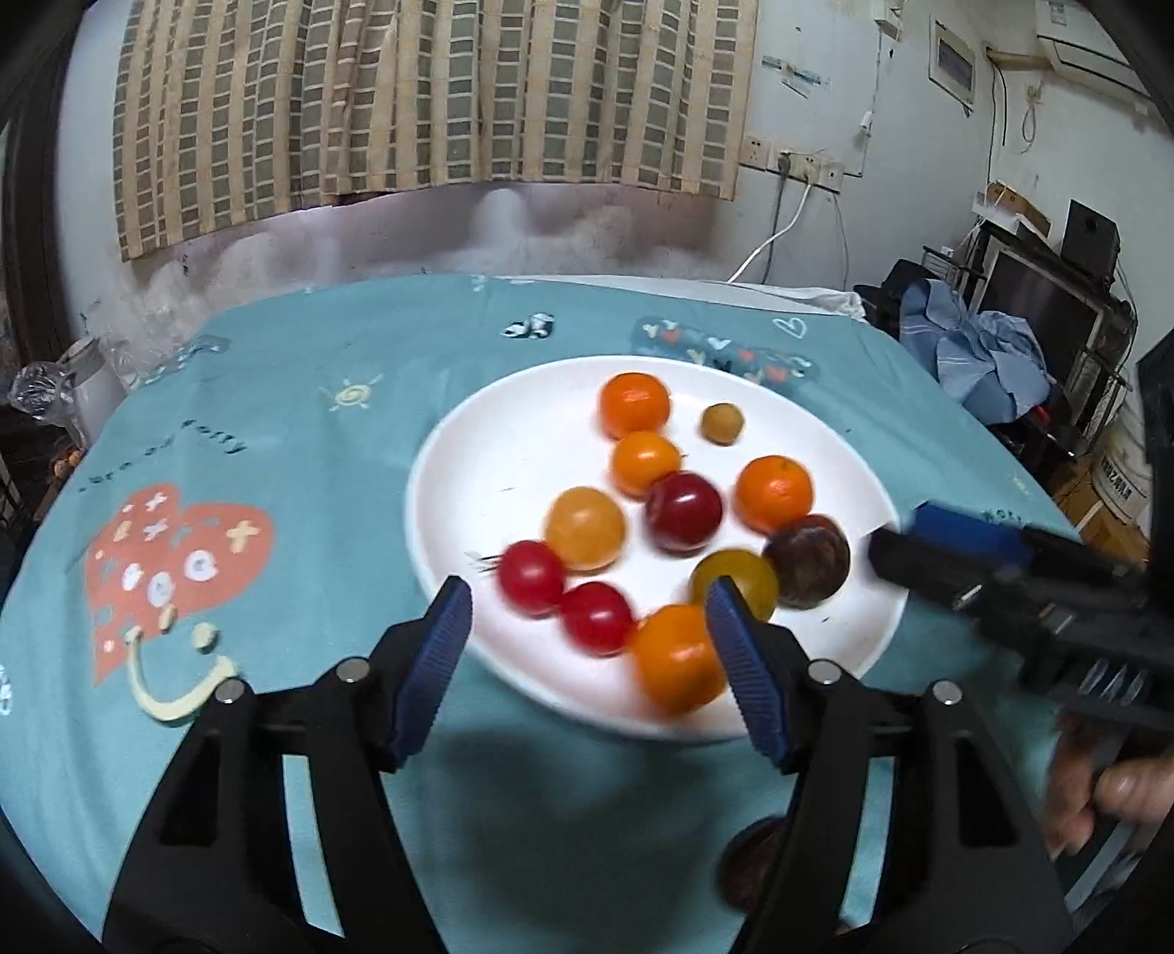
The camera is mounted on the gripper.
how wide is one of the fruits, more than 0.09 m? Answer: no
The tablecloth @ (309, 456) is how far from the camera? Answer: roughly 0.240 m
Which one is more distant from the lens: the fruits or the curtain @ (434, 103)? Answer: the curtain
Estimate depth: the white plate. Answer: roughly 0.238 m
